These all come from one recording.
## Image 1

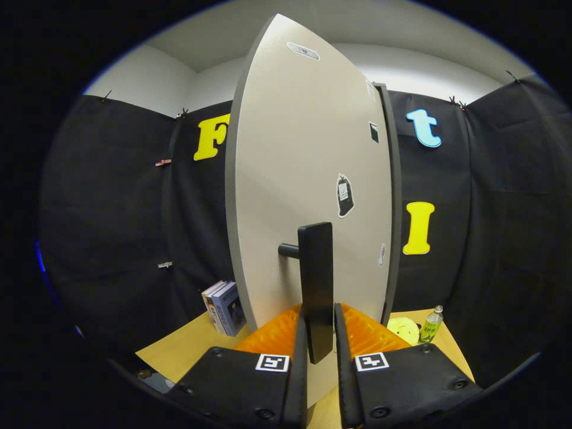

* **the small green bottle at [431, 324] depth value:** 33 cm
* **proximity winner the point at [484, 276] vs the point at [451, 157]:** the point at [484, 276]
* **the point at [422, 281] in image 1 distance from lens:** 80 cm
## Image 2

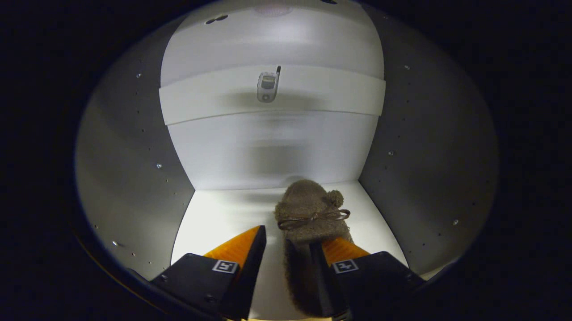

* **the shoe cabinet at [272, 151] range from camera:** 22 cm
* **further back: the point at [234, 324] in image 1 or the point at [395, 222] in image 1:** the point at [234, 324] in image 1
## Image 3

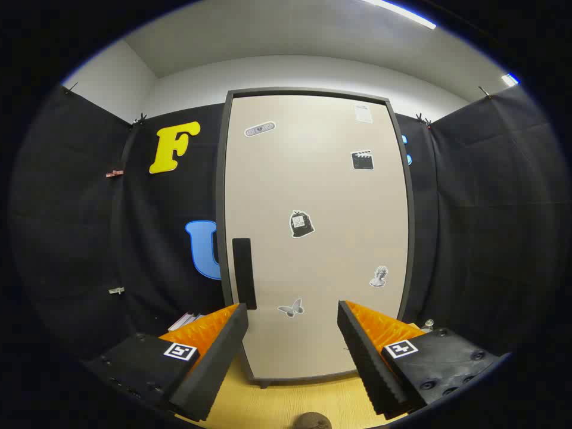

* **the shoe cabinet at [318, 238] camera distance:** 33 cm
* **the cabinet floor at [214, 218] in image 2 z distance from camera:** 20 cm
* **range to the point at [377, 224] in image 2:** 19 cm
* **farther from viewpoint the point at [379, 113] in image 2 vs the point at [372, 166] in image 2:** the point at [372, 166] in image 2
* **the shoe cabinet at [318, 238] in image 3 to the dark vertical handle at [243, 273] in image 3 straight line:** 15 cm
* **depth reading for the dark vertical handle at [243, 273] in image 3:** 33 cm
